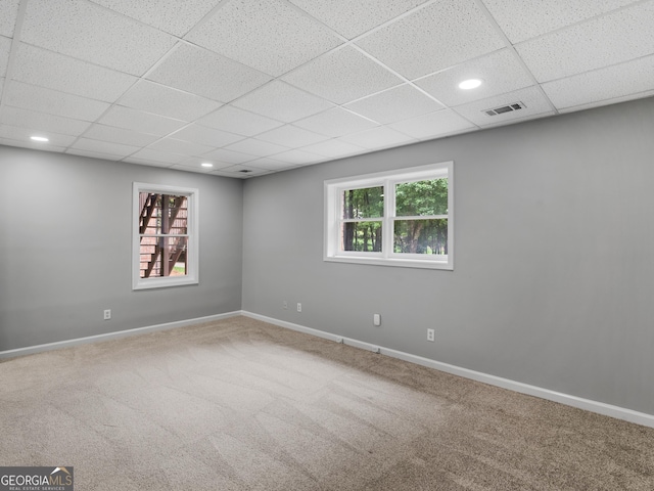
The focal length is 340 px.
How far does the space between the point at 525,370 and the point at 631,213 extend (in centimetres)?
153

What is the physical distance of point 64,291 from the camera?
4.25 meters

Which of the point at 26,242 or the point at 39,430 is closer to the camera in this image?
the point at 39,430

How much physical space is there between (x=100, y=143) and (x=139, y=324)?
252 cm

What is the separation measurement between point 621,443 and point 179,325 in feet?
17.0

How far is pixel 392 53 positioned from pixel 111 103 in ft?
7.10

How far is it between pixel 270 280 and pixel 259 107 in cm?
330

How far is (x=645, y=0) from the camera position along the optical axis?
4.84 feet

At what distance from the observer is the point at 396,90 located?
241cm

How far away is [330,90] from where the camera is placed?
2408 millimetres

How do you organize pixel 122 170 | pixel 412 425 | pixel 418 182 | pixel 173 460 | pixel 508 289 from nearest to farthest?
pixel 173 460 → pixel 412 425 → pixel 508 289 → pixel 418 182 → pixel 122 170

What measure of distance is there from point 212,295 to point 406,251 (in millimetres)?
3363

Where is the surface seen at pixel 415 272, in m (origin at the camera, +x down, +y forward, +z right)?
(0.30, 3.79, 0.98)

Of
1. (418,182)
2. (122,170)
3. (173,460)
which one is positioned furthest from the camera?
(122,170)

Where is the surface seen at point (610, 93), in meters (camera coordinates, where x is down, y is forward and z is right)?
(-1.07, 2.42, 2.01)

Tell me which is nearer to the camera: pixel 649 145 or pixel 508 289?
pixel 649 145

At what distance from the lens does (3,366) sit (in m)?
3.61

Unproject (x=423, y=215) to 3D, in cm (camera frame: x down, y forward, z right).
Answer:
(-34, 389, 110)

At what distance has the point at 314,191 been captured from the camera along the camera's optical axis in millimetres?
4875

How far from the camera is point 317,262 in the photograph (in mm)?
4824

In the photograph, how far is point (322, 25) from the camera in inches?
66.1

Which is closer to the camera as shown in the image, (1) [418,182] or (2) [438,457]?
(2) [438,457]

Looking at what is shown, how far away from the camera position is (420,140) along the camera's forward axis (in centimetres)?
366
